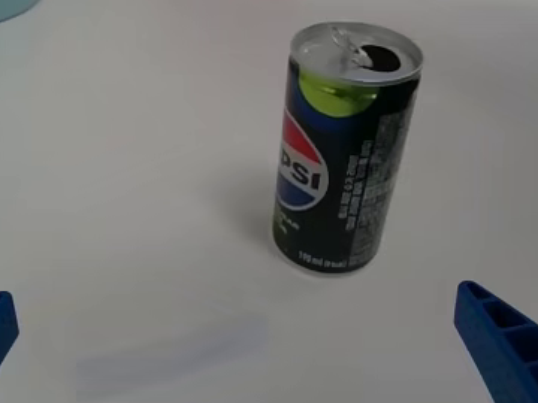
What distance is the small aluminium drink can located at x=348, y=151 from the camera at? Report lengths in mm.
The small aluminium drink can located at x=348, y=151 sits about 230 millimeters away.
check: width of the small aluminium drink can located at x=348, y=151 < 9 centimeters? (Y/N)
Y
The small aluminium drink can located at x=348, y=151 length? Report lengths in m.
It's about 0.114 meters long.
